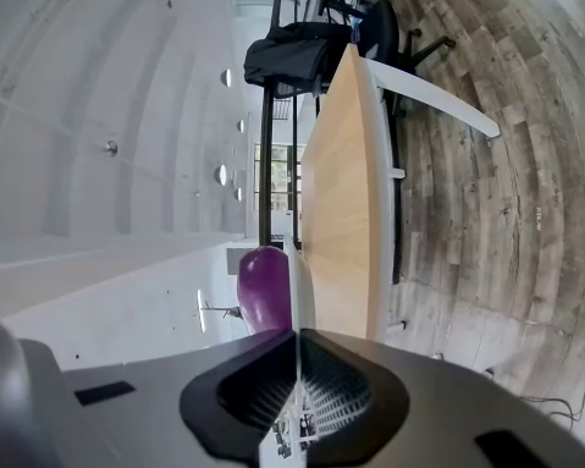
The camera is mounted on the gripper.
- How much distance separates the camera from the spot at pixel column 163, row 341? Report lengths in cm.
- The spot at pixel column 163, row 341 sits about 362.8 centimetres away.
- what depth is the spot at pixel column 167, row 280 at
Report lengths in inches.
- About 168.7 inches from the camera.
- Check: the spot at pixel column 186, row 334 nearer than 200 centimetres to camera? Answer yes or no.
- No
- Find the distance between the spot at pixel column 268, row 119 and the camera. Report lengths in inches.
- Around 47.2 inches.
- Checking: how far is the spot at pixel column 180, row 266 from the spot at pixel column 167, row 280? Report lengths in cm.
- Approximately 77.5 centimetres.
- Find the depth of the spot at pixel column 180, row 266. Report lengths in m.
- I'd estimate 5.020 metres.
